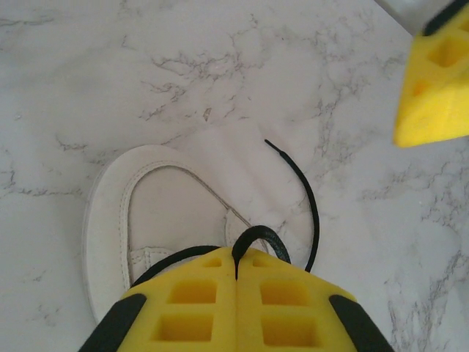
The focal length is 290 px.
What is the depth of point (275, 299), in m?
0.073
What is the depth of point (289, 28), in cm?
33.4
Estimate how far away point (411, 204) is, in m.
0.292
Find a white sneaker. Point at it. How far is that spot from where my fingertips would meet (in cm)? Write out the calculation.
Where the fingertips would meet: at (236, 264), depth ≈ 9.5 cm
White sneaker: at (155, 205), depth ≈ 14.0 cm
Forward = object depth - fingertip depth = 14.0 - 9.5 = 4.5 cm
Right of the fingertips ≈ -3.9 cm
Down from the fingertips ≈ -1.5 cm
Total distance = √(forward² + right² + down²) = √(4.5² + (-3.9)² + (-1.5)²) = 6.1 cm
